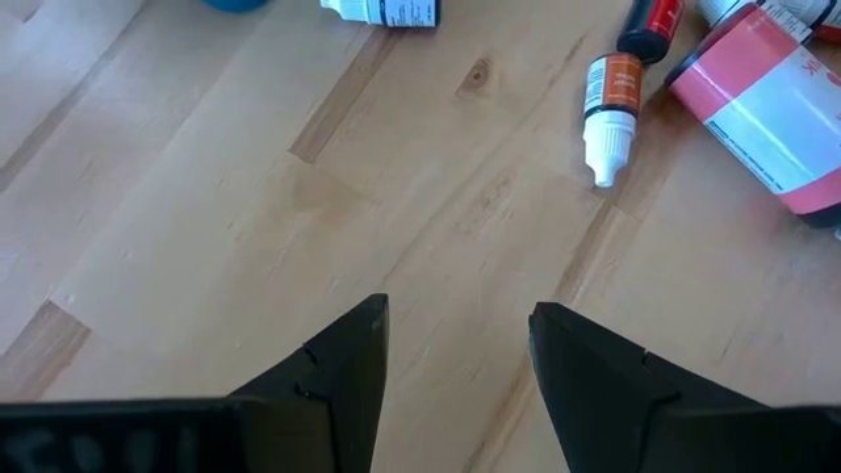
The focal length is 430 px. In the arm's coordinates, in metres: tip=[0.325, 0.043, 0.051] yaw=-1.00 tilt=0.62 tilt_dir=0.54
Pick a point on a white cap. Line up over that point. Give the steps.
White cap: at (611, 124)
Where the gripper would land: (450, 327)
Offset right in the image ≈ 0.057 m
Offset up in the image ≈ 0.069 m
Image right, in the arm's axes = (cos(yaw), sin(yaw)) = (cos(-1.00), sin(-1.00)) = (0.540, -0.841)
Image up, in the arm's axes = (-sin(yaw), cos(yaw)) = (0.841, 0.540)
Move = offset right × image right + offset up × image up = 0.057 × (0.540, -0.841) + 0.069 × (0.841, 0.540) = (0.089, -0.011) m
Target = tip + move = (0.325, 0.043) + (0.089, -0.011) = (0.414, 0.032) m
Length of the move = √(0.089² + (-0.011)²) = 0.090 m
Lined up to begin with (within 0.02 m)? 0.090 ≥ 0.02, so no
